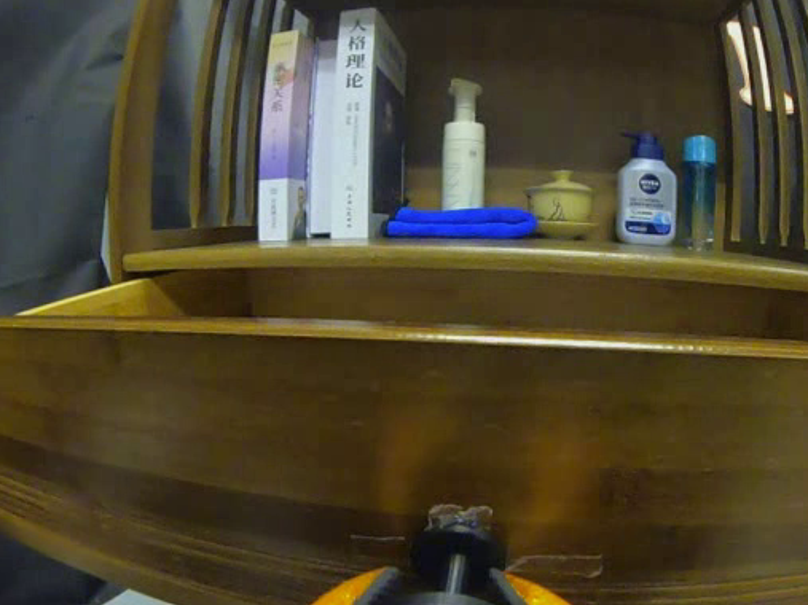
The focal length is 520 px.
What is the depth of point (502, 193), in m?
0.59
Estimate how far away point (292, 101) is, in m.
0.39
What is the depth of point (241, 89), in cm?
39.8
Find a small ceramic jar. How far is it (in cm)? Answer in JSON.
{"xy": [560, 202], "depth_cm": 49.5}
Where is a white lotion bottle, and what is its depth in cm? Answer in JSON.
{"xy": [646, 196], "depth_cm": 48.4}
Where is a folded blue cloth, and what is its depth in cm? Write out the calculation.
Location: (459, 222)
Edge pixels: (388, 222), (537, 222)
Span in the image = 537 - 388 = 149 px
Real span ≈ 13.5 cm
Distance from the camera = focal length · real span / span in the image = 520 · 13.5 / 149 = 47.1 cm
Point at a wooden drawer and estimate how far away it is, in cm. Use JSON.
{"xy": [510, 449], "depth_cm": 14.1}
